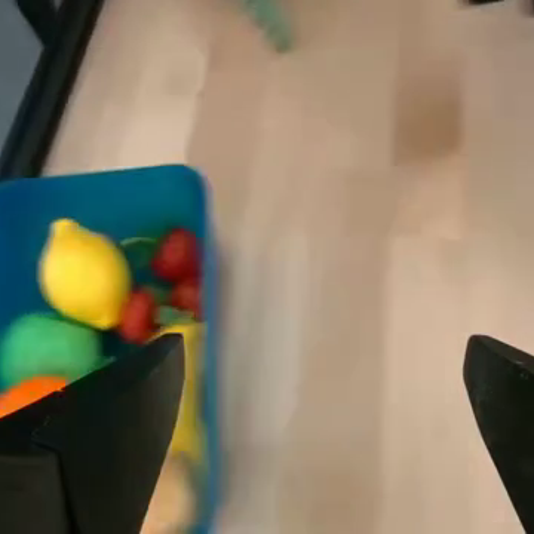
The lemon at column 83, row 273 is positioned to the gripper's left.
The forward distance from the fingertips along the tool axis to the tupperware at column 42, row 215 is 0.166 meters.
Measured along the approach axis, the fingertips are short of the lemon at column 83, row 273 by 0.134 meters.
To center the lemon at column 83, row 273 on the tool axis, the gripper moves 0.113 meters left and 0.030 meters down.
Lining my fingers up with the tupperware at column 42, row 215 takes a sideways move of 0.146 meters left.
